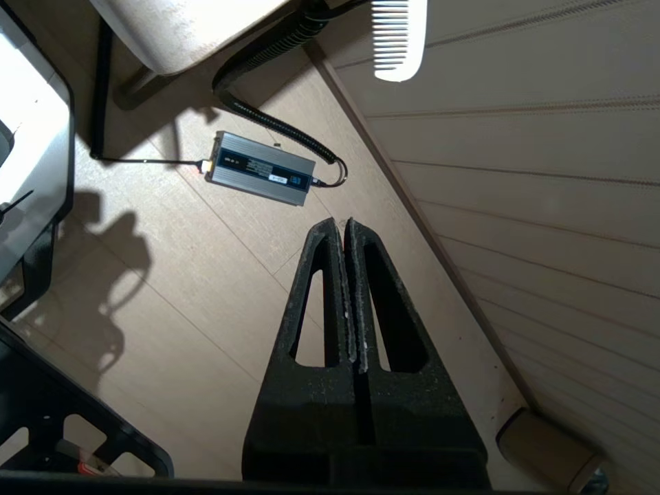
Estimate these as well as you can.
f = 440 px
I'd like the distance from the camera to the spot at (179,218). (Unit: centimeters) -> 89.7 cm
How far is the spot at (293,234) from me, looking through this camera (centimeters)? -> 100.9 cm
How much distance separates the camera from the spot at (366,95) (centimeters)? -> 89.0 cm
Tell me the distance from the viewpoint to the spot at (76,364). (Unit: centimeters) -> 87.0 cm
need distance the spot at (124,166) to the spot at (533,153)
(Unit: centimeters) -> 71.1 cm
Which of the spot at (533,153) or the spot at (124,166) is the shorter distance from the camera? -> the spot at (533,153)
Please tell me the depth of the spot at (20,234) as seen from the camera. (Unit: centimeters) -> 56.6 cm
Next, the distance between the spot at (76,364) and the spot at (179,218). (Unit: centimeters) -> 36.5 cm
